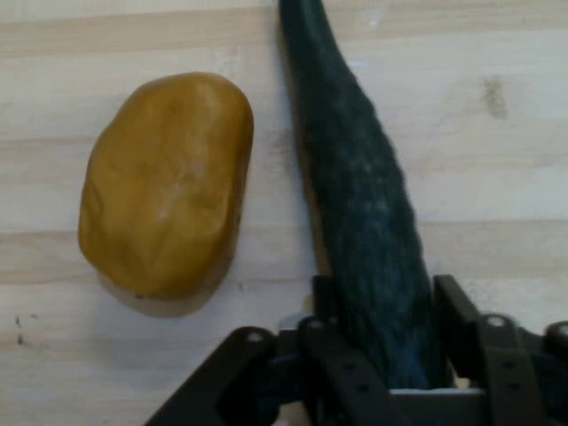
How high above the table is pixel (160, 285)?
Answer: It's 0.038 m up.
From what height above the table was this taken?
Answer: It's 0.221 m up.
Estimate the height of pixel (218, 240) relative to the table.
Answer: It's 0.035 m up.
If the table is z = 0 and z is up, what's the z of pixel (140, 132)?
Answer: It's 0.054 m up.
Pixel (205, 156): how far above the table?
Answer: Its height is 0.048 m.
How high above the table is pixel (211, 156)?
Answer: It's 0.047 m up.
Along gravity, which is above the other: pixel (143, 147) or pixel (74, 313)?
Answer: It's pixel (143, 147).
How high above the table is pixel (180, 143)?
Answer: It's 0.053 m up.
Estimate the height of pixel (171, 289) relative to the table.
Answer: It's 0.034 m up.
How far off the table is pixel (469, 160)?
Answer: Its height is 0.000 m.
